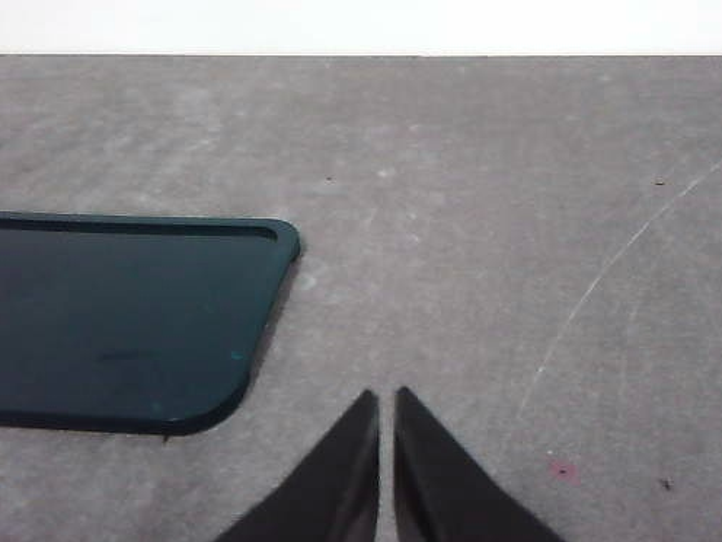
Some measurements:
Q: Which of pixel (577, 26) and pixel (131, 150) is the camera farther from?
A: Pixel (577, 26).
Q: Check whether the distance from the camera to pixel (149, 104) exceeds 130 cm. Reply YES or NO.
A: NO.
Q: Which one is deeper in the image, pixel (539, 354) or pixel (90, 73)?
A: Pixel (90, 73).
Q: depth of pixel (79, 517)
(in centimeters)
A: 24.4 cm.
